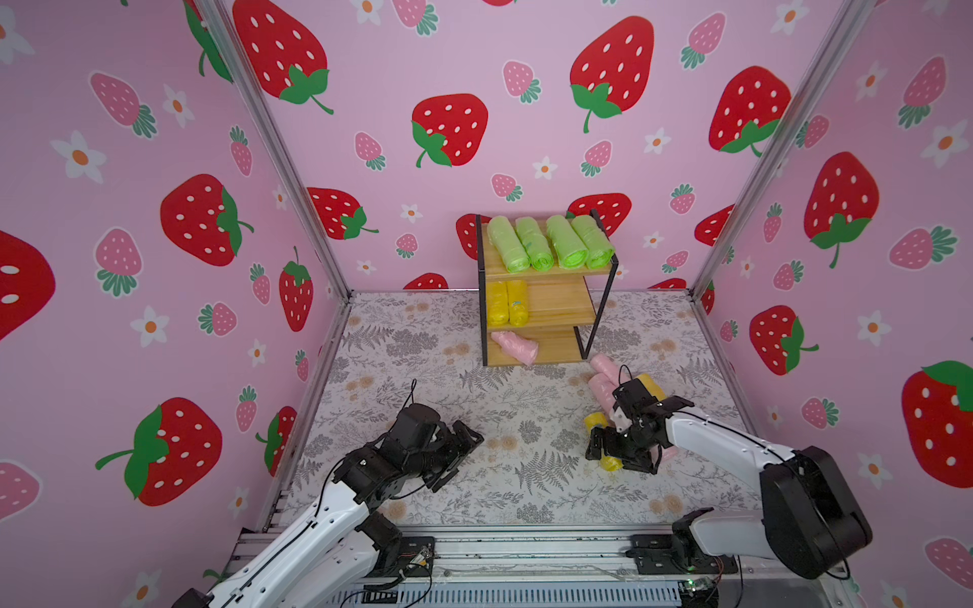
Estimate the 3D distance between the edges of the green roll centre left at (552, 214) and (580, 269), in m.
0.154
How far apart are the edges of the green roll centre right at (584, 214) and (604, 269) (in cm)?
15.0
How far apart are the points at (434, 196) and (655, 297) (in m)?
0.768
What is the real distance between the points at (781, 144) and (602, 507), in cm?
93.6
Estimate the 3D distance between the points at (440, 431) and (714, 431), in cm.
45.8
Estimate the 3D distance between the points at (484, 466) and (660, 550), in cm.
40.2
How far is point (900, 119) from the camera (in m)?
0.625
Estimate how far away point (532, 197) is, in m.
1.012
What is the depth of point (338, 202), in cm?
101.3
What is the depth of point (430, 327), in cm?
114.0
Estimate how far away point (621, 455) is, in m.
0.771
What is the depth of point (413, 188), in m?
0.978
